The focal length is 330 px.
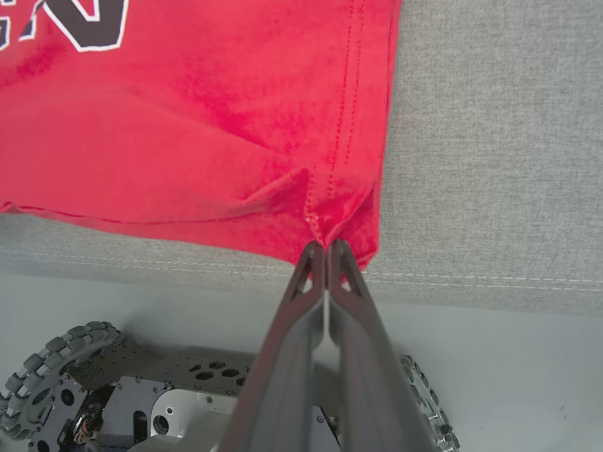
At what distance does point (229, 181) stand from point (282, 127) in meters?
0.038

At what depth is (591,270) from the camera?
0.514 ft

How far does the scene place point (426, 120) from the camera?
0.514 ft

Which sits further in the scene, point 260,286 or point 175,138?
point 260,286

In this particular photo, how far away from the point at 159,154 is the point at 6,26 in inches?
4.99

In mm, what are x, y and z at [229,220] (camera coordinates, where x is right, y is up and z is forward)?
(-39, 3, 178)

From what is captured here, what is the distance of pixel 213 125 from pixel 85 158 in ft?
0.251

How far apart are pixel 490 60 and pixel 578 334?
14.9cm

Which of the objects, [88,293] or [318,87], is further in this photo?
[88,293]

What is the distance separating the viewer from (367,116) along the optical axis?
151 millimetres

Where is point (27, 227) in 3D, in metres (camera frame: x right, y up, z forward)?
(-0.191, -0.001, 0.229)

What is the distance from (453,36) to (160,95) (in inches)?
5.83

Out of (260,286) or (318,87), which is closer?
(318,87)

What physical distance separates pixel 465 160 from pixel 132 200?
17.6 centimetres

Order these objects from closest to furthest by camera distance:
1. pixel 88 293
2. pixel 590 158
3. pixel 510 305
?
pixel 590 158 < pixel 510 305 < pixel 88 293

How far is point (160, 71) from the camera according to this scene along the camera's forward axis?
0.562ft

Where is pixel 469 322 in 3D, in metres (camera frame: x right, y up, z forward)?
(0.094, -0.054, 0.181)

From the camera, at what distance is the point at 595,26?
13.6cm

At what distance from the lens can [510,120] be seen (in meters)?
0.149

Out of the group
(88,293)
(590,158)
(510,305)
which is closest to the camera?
(590,158)

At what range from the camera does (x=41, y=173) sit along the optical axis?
189mm

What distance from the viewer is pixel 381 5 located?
145 millimetres

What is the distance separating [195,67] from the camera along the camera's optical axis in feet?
0.550
